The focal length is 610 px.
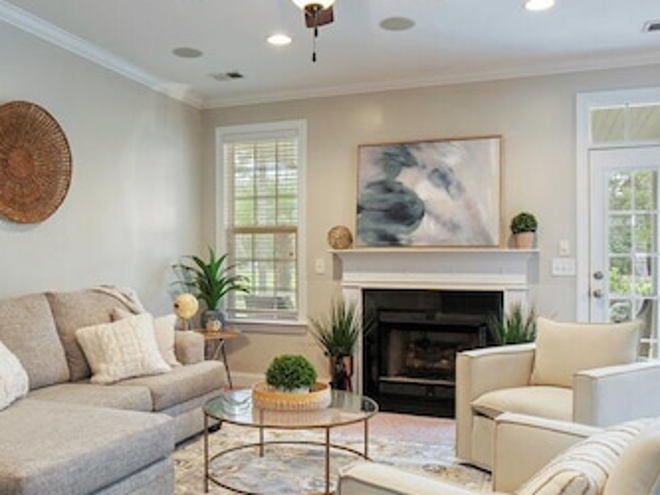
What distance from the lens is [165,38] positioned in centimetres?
418

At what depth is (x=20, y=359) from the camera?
10.4 feet

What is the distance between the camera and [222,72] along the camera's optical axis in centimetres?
495

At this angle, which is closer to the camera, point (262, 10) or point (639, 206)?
point (262, 10)

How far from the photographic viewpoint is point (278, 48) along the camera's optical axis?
4.42 m

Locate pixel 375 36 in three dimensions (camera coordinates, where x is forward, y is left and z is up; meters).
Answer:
(4.17, -0.30, 1.41)

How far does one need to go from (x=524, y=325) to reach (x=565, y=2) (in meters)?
2.24

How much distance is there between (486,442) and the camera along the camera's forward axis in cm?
326

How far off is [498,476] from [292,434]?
6.99 ft

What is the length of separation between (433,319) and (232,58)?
2557mm

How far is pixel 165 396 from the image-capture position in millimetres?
3435

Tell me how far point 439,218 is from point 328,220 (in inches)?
38.4

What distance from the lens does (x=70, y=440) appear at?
2178 millimetres

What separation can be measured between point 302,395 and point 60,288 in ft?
6.96

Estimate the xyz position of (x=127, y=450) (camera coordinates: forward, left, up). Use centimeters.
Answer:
(230, 78, -78)

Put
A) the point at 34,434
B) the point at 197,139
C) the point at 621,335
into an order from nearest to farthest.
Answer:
the point at 34,434 < the point at 621,335 < the point at 197,139

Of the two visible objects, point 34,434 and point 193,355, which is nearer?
point 34,434

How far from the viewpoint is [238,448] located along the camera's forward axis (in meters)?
3.59

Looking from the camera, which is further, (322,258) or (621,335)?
(322,258)

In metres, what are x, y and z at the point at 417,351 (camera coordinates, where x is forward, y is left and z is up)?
(5.06, -0.71, -0.86)

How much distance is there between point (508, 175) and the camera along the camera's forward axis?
193 inches

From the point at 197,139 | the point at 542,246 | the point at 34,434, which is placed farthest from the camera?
the point at 197,139

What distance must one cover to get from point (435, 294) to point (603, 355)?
179cm
